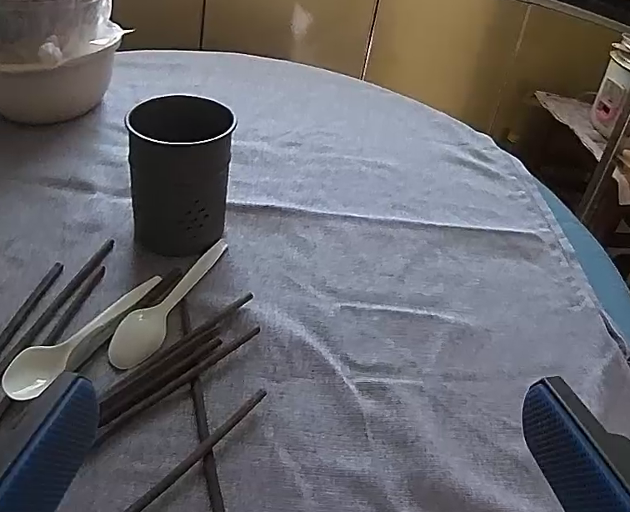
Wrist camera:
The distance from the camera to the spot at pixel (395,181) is five hundred twenty-six millimetres.
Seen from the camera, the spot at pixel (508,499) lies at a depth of two hundred seventy-two millimetres.
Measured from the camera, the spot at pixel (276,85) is six hundred sixty-eight millimetres away.
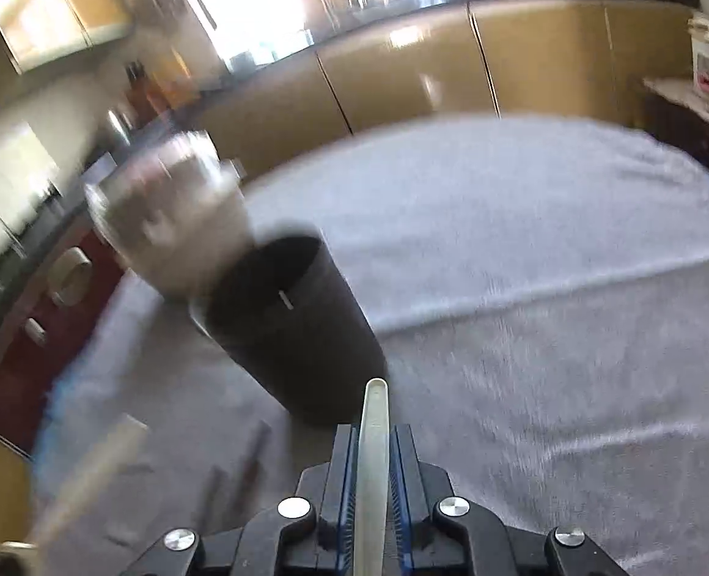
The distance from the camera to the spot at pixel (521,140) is three hundred ninety-three millimetres.
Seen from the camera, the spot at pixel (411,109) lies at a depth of nine hundred fifty-six millimetres.
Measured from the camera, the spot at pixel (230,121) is nine hundred seventy-eight millimetres away.
